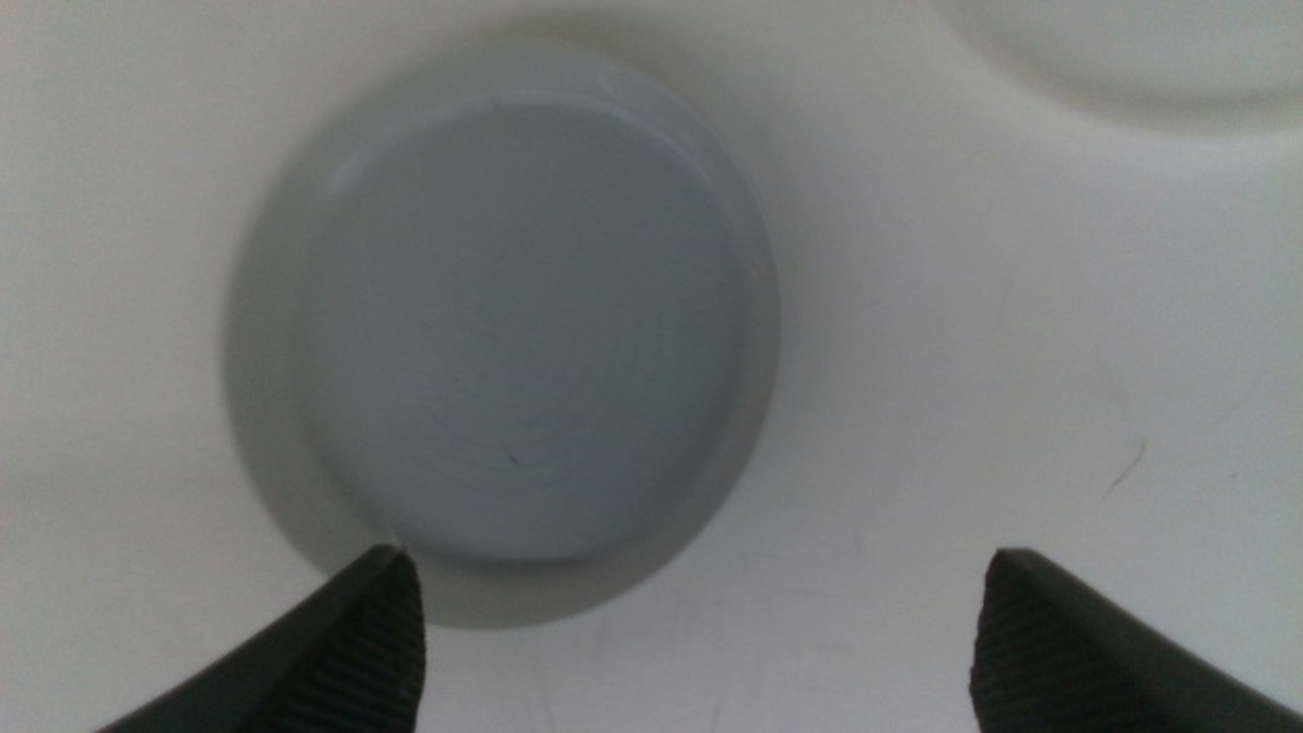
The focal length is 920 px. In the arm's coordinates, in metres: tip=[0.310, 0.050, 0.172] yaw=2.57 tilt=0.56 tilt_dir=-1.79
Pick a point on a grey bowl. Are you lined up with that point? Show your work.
Grey bowl: at (510, 334)
Going straight down, the gripper lands at: (789, 569)
Error right in the image ≈ -0.088 m
Error up in the image ≈ 0.076 m
Image right, in the arm's axes = (cos(yaw), sin(yaw)) = (cos(2.57), sin(2.57)) = (-0.841, 0.541)
Image up, in the arm's axes = (-sin(yaw), cos(yaw)) = (-0.541, -0.841)
Move = error right · image right + error up · image up = -0.088 · (-0.841, 0.541) + 0.076 · (-0.541, -0.841) = (0.033, -0.112) m
Target = tip + move = (0.310, 0.050) + (0.033, -0.112) = (0.343, -0.062) m
Length of the move = √(0.033² + (-0.112)²) = 0.117 m
Lined up (within 0.02 m)? 0.117 ≥ 0.02, so no
